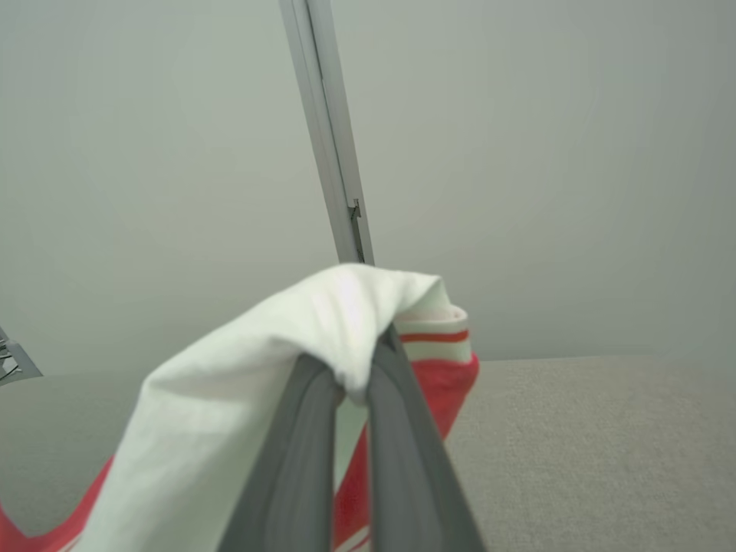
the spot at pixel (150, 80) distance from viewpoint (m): 0.589
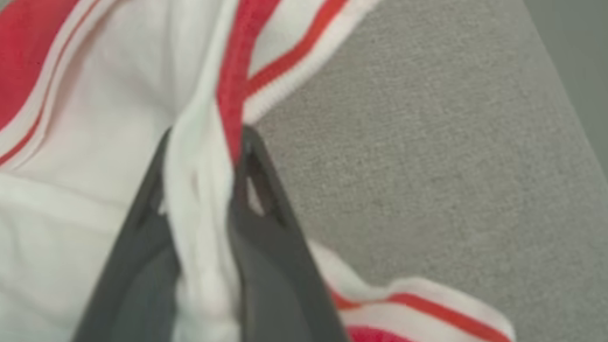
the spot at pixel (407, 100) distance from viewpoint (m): 0.265
